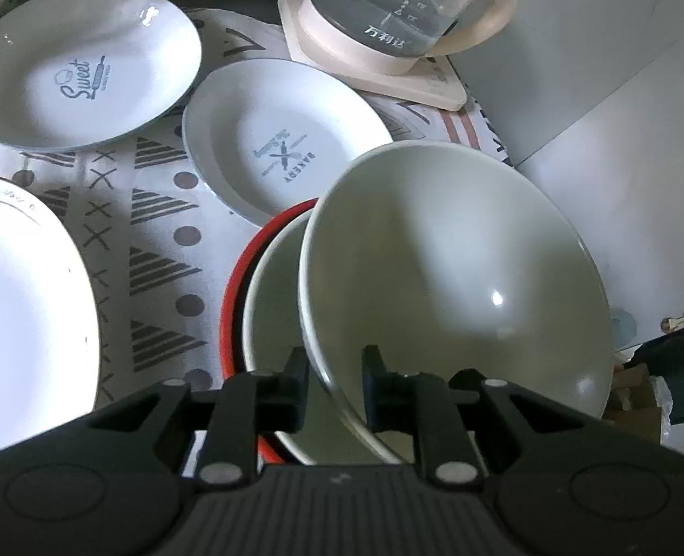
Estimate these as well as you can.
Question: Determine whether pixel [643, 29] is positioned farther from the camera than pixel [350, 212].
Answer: Yes

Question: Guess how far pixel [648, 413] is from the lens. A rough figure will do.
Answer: 93 centimetres

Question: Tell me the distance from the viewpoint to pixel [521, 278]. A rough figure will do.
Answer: 20 centimetres

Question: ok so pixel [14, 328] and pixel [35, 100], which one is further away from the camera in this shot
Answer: Pixel [35, 100]

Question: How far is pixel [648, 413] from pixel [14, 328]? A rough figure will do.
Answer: 142 centimetres

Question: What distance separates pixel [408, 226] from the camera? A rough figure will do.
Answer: 20 centimetres

